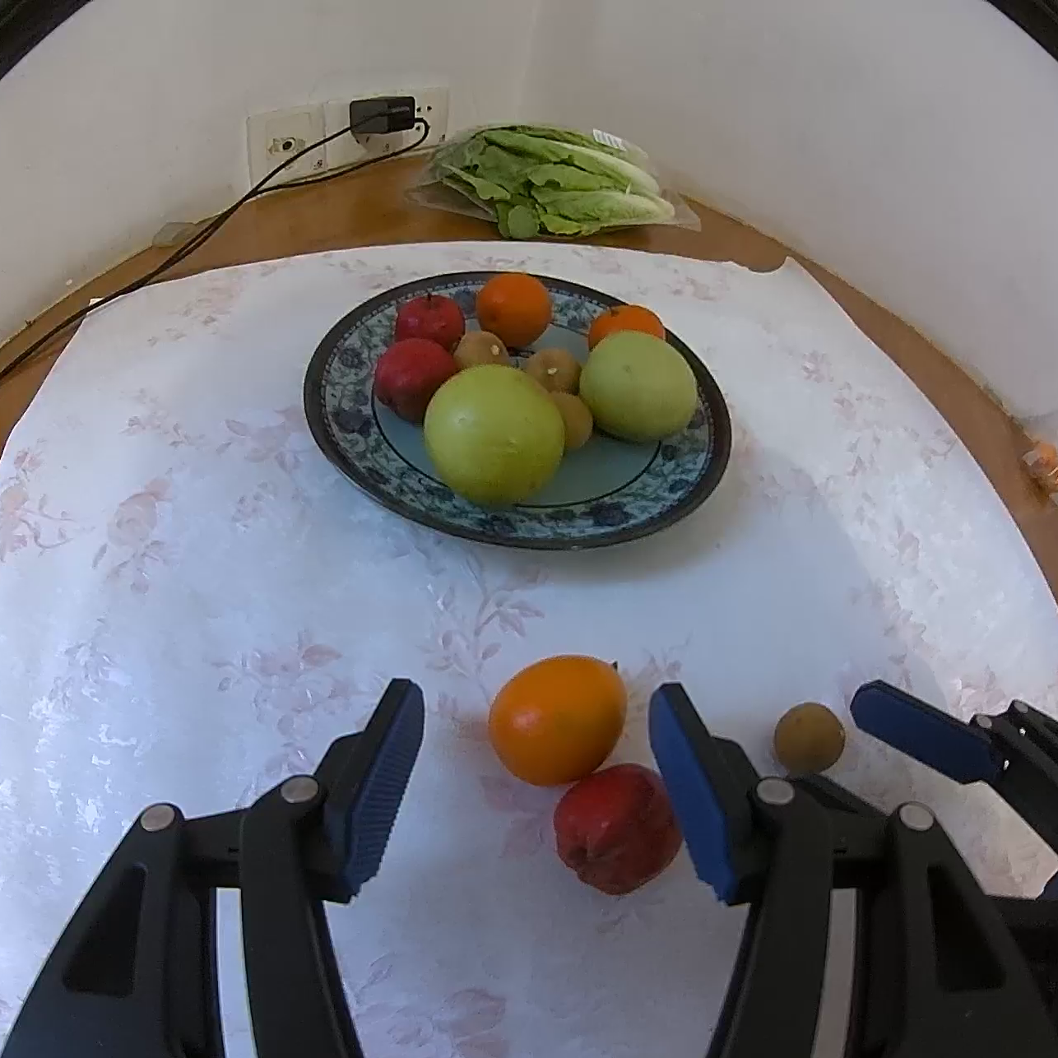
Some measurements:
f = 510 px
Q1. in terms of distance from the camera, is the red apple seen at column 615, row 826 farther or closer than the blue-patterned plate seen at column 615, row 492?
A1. closer

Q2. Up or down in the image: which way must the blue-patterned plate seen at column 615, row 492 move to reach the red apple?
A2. down

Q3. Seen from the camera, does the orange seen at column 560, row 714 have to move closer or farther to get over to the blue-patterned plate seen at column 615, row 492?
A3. farther

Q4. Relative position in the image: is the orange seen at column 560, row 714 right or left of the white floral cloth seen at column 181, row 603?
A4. right

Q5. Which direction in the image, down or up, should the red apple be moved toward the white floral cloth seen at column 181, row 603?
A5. up

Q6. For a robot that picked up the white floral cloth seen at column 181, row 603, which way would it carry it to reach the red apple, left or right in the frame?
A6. right

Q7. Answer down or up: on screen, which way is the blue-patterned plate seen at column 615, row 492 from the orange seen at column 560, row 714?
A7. up

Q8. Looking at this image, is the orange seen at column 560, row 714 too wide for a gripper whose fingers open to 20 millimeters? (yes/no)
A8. Yes

